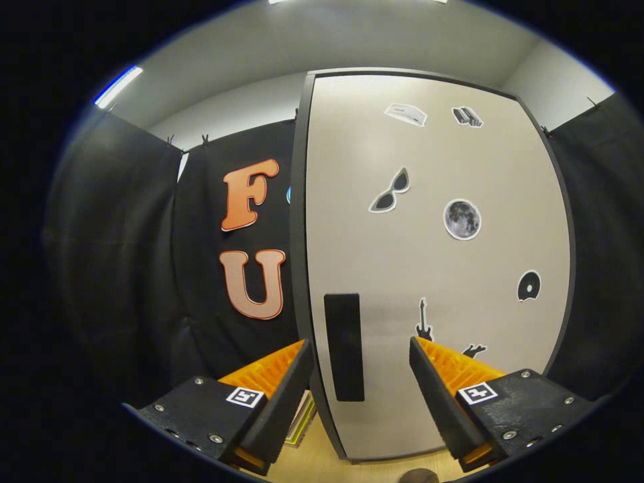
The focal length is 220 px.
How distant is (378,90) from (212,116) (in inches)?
55.03

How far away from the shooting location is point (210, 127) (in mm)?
1049

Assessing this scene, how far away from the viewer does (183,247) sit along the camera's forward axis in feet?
2.843

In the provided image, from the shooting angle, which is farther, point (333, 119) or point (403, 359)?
point (333, 119)

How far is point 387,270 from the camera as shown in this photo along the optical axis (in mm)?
187

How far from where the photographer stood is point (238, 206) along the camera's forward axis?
846mm

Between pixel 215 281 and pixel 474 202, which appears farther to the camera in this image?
pixel 215 281

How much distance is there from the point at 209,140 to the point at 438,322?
136.8 centimetres

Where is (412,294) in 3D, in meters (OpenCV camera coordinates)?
(0.080, 0.055, 0.181)

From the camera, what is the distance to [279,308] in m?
0.725

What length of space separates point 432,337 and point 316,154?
0.782 ft

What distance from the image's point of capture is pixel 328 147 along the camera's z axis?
0.208 meters

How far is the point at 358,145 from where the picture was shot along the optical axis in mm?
202

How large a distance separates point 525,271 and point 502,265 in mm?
38

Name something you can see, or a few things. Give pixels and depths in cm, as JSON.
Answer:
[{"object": "disc", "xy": [528, 286], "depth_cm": 15.4}, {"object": "round moon", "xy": [463, 219], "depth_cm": 17.7}, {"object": "shoe cabinet door", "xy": [433, 268], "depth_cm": 17.9}, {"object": "dark upright handle", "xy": [344, 347], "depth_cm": 18.7}, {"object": "little guitar", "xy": [423, 320], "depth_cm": 17.6}]

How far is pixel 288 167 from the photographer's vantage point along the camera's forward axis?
32.41 inches

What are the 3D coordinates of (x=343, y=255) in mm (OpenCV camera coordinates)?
(19, 14, 195)
